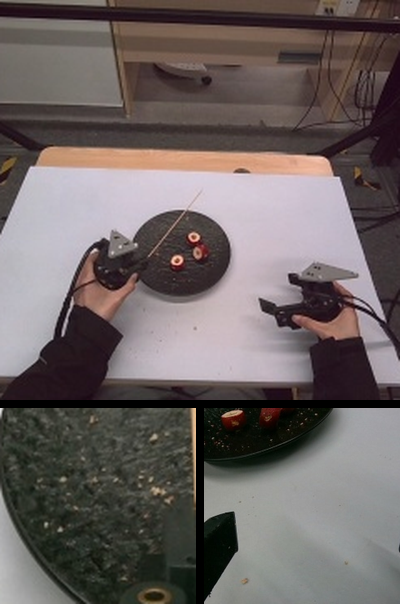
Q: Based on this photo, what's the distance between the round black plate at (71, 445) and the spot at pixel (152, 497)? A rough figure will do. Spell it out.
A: Four centimetres.
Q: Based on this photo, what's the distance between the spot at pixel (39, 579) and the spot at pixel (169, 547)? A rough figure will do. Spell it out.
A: Nine centimetres.
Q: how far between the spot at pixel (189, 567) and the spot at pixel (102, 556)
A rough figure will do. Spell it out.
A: Seven centimetres.
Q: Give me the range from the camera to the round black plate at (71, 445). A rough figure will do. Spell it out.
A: Seventeen centimetres.
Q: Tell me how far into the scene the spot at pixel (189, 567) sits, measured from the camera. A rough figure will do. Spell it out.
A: Eight centimetres.
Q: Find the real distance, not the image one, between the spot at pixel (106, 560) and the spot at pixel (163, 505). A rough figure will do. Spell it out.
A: Three centimetres.
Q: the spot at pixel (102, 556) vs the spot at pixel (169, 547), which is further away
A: The spot at pixel (102, 556).
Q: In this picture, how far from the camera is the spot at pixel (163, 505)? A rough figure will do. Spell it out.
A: Sixteen centimetres.
